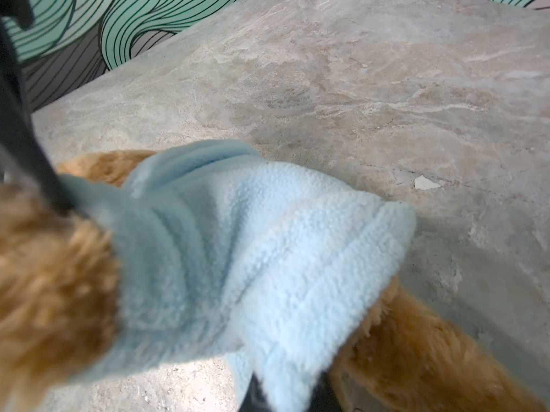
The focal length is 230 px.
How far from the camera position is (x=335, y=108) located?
280 millimetres

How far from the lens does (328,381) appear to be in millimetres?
62

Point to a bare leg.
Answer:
(423, 356)

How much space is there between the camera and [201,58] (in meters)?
0.423

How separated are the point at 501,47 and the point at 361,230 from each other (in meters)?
0.371

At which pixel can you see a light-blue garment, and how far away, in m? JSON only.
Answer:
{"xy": [262, 250], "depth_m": 0.071}

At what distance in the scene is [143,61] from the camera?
469 mm

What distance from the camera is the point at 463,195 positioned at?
0.629 ft

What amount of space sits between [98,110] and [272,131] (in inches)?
12.96

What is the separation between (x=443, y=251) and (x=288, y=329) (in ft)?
0.562

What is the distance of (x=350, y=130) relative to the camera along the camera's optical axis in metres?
0.257

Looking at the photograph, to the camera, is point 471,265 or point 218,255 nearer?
point 218,255

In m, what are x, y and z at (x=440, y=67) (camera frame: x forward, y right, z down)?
(0.274, 0.206, -0.161)

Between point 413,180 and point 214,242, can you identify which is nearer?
point 214,242

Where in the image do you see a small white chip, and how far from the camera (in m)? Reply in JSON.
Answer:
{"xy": [426, 182], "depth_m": 0.206}

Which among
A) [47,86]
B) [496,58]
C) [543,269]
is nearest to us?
[543,269]

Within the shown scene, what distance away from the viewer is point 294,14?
42.6 cm

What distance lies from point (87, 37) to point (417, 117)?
0.609m

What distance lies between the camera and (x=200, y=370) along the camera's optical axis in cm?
17.7

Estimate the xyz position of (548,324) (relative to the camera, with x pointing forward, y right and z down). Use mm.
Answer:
(139, 175, 71)
